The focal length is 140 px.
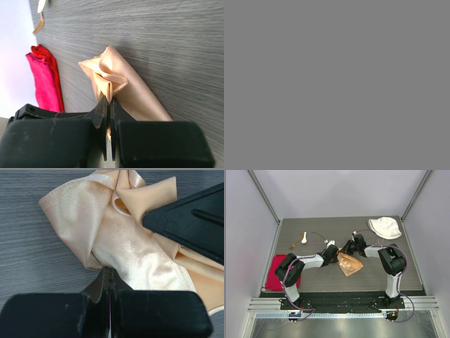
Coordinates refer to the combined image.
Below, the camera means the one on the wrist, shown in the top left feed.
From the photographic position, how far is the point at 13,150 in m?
0.030

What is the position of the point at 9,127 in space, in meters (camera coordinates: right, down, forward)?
(-0.026, 0.011, 0.034)

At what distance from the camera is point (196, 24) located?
0.100m

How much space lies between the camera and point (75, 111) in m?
0.363

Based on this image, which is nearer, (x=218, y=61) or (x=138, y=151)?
(x=138, y=151)

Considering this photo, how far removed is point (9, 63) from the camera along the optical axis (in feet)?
1.802

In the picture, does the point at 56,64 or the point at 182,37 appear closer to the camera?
the point at 182,37

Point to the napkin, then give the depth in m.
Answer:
(136, 94), 0.149 m

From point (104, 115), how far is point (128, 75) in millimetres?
69

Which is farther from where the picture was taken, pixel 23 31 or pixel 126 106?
pixel 23 31

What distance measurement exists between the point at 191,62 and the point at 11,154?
0.121 metres

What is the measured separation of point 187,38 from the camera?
0.351ft

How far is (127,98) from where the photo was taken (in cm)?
15.8

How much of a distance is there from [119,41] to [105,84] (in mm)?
64

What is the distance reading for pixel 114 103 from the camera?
0.118m

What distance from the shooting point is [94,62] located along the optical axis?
7.06 inches

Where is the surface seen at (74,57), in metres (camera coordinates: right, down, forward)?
(-0.080, -0.055, 0.288)

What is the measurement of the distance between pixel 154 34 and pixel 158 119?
0.278ft
